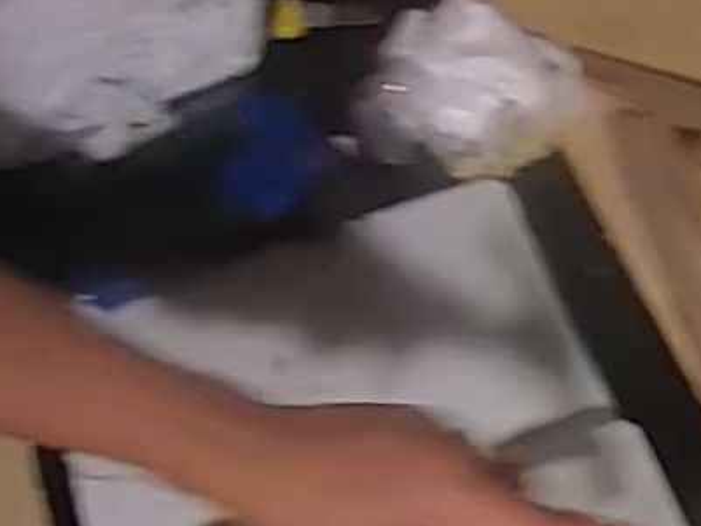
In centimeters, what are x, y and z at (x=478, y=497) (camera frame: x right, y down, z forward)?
(4.5, 8.3, 38.3)

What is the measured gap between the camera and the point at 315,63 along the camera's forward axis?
2.371 feet

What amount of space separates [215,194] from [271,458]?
1.005ft

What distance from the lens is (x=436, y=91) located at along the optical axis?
0.677 m

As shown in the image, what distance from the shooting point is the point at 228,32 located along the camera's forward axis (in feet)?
2.286

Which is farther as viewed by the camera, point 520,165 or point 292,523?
point 520,165

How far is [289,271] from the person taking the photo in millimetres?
655

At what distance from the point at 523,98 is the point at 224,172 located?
0.642ft

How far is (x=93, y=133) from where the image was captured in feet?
2.194

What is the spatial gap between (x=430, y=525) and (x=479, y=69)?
1.197ft

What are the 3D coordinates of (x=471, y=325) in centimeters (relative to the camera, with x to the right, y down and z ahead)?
(7.2, 3.7, 63.7)

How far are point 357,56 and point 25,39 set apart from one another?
0.213 metres

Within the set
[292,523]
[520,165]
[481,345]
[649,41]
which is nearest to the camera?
[292,523]

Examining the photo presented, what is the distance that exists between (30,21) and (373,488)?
1.310ft

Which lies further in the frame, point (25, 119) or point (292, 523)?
point (25, 119)

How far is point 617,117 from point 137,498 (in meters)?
0.395

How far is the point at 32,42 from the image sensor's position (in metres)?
0.649

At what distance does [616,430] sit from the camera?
0.583 m

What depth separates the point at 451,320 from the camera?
2.094 ft

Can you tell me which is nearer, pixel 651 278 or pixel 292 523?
pixel 292 523

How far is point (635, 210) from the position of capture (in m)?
0.699

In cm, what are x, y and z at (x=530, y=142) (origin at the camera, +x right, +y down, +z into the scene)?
(11.6, -7.8, 68.6)

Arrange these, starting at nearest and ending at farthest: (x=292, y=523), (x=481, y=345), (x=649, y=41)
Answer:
(x=292, y=523) → (x=481, y=345) → (x=649, y=41)
